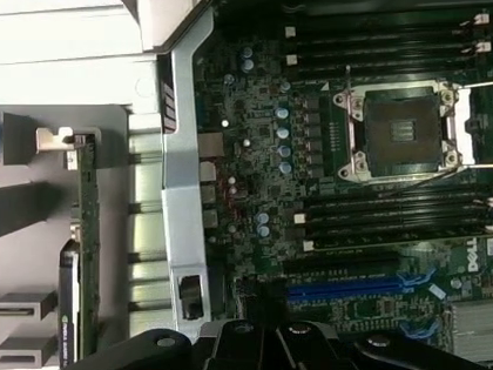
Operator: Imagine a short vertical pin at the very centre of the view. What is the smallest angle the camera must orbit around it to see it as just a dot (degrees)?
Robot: About 5 degrees
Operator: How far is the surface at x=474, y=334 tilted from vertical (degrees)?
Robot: About 84 degrees
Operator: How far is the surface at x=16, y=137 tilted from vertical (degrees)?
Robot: About 4 degrees
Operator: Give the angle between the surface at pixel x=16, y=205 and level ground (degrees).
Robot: About 84 degrees
